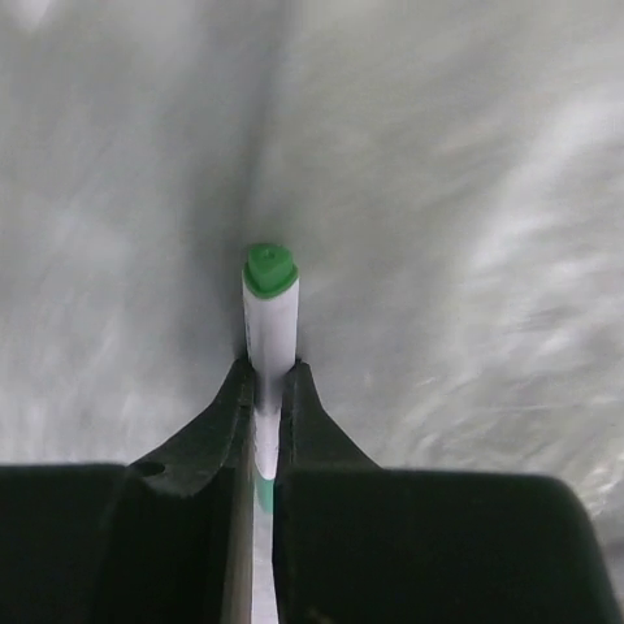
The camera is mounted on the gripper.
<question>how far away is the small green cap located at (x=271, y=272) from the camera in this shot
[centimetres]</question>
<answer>Looks like 11.2 centimetres.</answer>
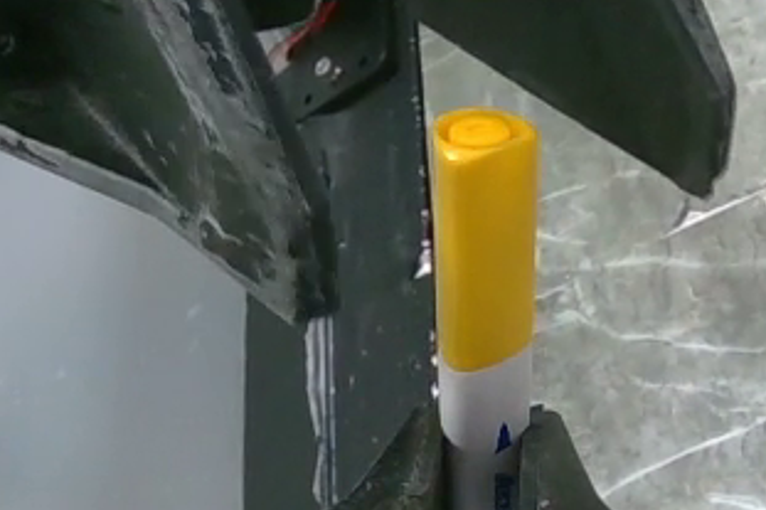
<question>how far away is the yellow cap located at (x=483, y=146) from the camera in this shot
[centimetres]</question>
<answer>Looks like 10.6 centimetres.</answer>
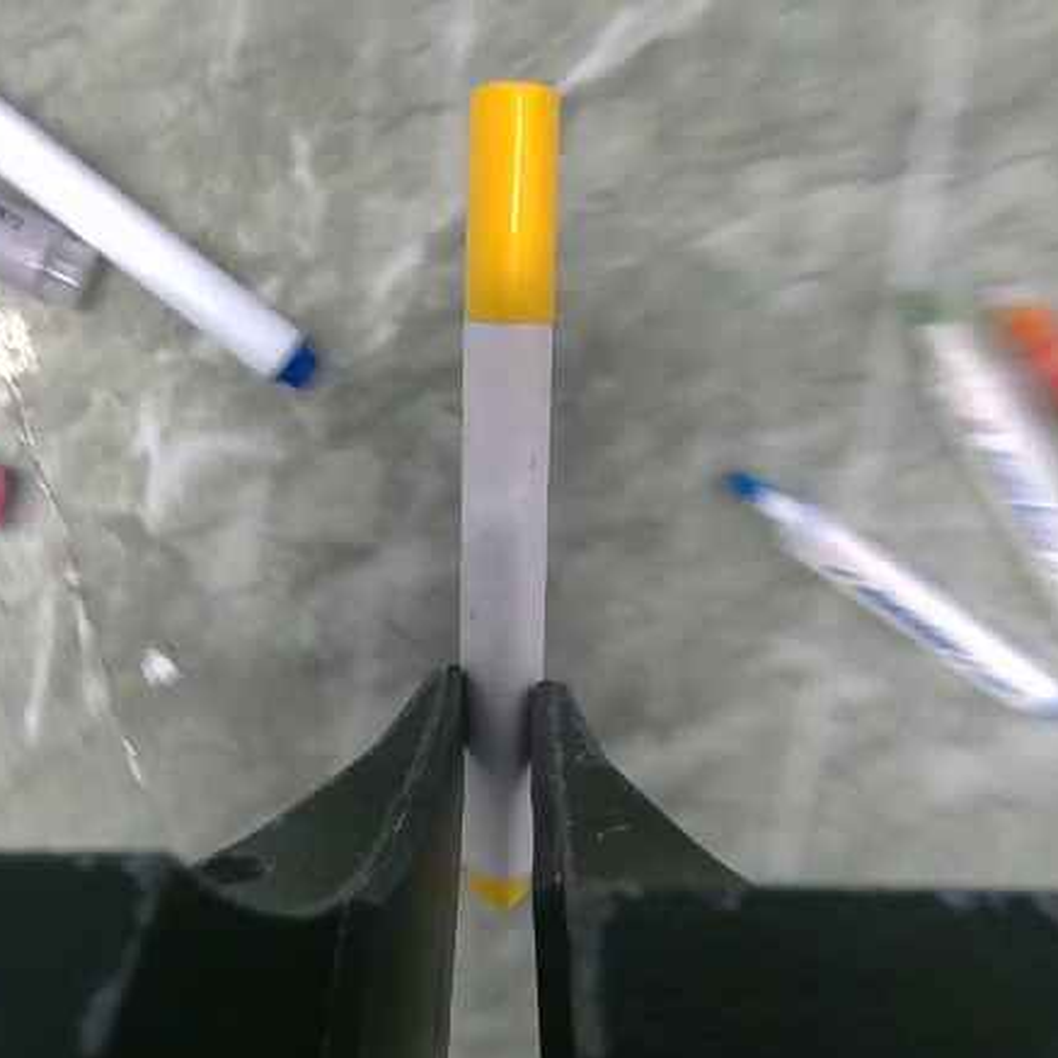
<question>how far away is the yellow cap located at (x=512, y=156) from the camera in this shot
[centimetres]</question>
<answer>Looks like 12.2 centimetres.</answer>
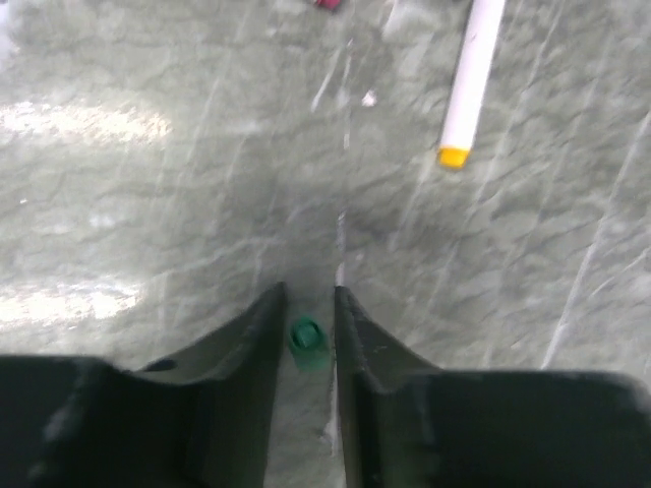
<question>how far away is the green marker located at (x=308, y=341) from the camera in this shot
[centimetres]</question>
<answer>Looks like 15.6 centimetres.</answer>
